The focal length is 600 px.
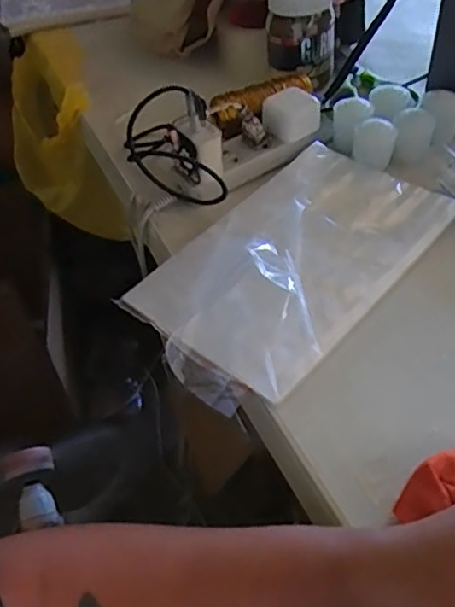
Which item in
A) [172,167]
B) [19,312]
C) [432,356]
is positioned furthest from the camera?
[19,312]

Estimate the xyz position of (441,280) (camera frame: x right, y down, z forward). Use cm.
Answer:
(17.0, -1.9, 48.1)

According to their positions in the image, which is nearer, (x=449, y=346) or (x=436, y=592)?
(x=436, y=592)

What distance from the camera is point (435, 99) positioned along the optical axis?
57.7 centimetres

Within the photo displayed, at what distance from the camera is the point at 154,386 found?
1.269 m

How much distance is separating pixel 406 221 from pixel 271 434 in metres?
0.240

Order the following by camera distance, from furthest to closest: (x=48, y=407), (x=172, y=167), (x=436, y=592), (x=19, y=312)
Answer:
(x=48, y=407) → (x=19, y=312) → (x=172, y=167) → (x=436, y=592)

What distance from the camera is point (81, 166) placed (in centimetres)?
74.7

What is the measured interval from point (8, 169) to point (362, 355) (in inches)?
35.90

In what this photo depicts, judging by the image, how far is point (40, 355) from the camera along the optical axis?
138.3 centimetres

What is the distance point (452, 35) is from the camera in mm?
564

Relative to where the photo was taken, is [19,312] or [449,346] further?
[19,312]

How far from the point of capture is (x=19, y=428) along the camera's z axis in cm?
146.6

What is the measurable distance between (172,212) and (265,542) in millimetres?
326

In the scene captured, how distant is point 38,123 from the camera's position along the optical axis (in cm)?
94.5

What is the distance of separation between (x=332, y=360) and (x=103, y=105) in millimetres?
431

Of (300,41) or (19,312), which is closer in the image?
(300,41)

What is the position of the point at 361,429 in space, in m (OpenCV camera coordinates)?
(0.087, 0.082, 0.393)

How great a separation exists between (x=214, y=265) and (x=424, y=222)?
0.189 m

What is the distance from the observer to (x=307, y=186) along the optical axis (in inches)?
21.25

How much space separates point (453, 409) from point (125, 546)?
0.234 meters

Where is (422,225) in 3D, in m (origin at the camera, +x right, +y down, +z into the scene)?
(0.166, -0.066, 0.511)

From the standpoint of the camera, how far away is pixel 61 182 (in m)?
0.775
